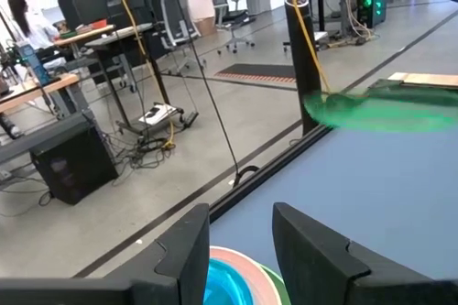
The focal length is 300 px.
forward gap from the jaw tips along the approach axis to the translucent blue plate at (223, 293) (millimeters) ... 160
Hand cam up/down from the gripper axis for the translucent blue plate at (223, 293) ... down
